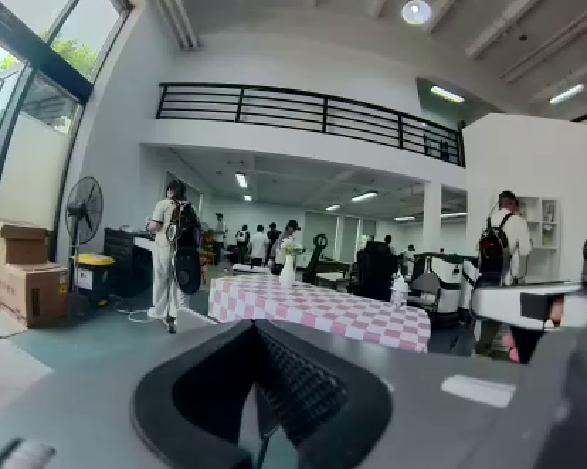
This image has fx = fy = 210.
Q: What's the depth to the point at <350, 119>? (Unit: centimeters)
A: Somewhere near 328.0 cm.
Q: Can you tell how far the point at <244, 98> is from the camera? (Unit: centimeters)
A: Somewhere near 295.1 cm.
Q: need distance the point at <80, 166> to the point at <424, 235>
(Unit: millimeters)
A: Approximately 4929 mm.
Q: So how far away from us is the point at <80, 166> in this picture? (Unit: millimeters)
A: Approximately 1494 mm.
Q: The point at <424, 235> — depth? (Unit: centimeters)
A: That's 342.8 cm.
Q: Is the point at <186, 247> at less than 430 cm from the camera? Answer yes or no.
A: Yes
